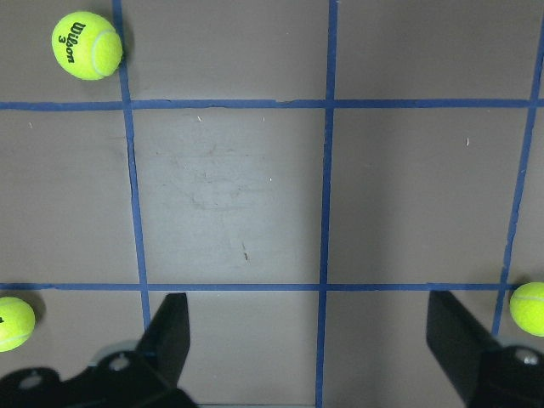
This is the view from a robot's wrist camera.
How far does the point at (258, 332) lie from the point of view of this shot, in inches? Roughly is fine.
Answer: about 21 in
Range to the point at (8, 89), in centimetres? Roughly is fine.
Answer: about 46 cm
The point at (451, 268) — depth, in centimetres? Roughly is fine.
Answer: about 52 cm
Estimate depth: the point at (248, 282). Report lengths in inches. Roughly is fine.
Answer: about 21 in
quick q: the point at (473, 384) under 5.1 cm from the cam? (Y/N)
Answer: N
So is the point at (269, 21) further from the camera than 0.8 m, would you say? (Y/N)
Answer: N
